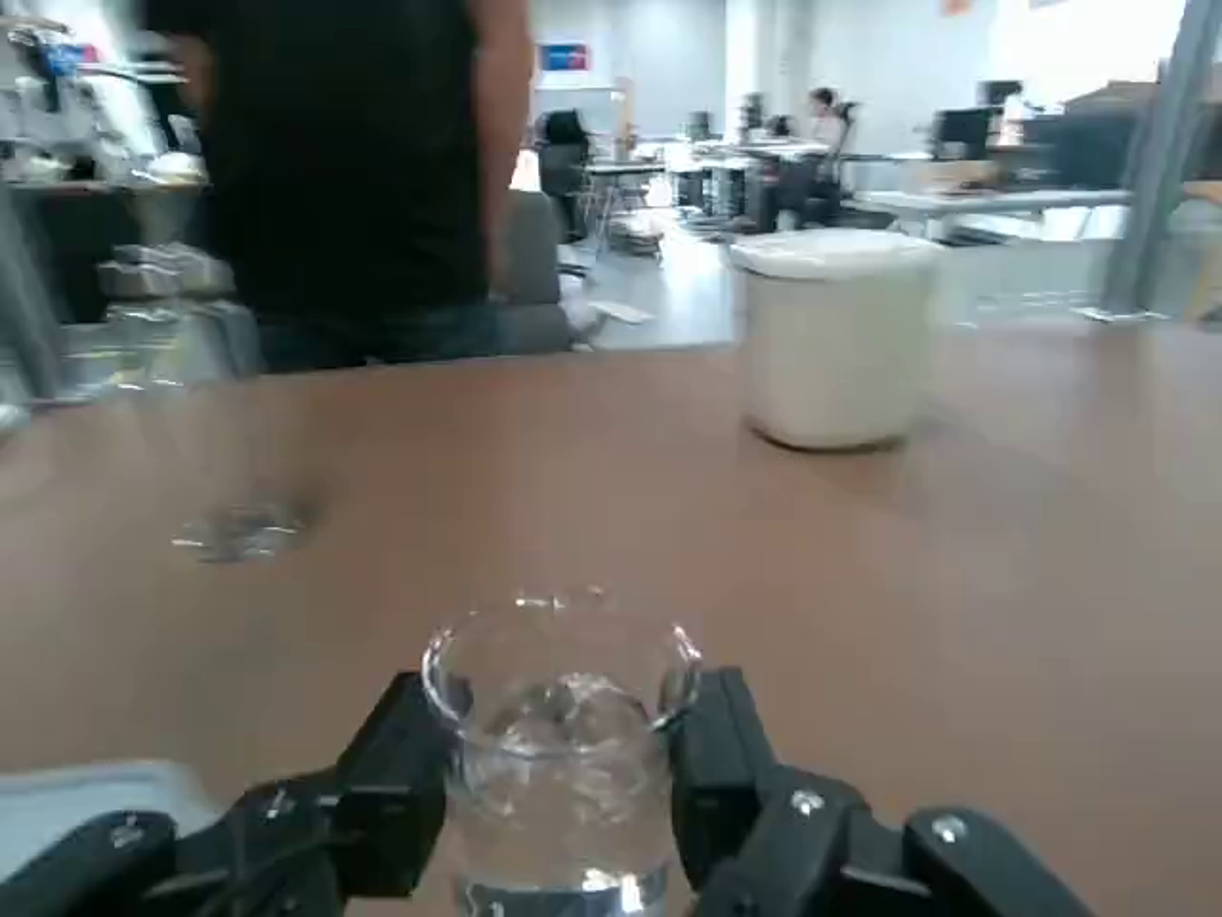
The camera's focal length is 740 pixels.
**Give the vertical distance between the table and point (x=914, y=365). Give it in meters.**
0.060 metres.

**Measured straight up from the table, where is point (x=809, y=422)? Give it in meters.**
0.024 metres.

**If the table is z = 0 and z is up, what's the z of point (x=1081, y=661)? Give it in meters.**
0.000 metres.

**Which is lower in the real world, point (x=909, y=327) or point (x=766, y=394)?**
Point (x=766, y=394).

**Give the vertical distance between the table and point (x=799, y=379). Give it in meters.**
0.055 metres.

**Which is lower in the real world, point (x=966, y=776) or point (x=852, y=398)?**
Point (x=966, y=776).

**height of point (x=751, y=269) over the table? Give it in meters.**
0.126 metres.

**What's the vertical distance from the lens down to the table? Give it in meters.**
0.211 metres.

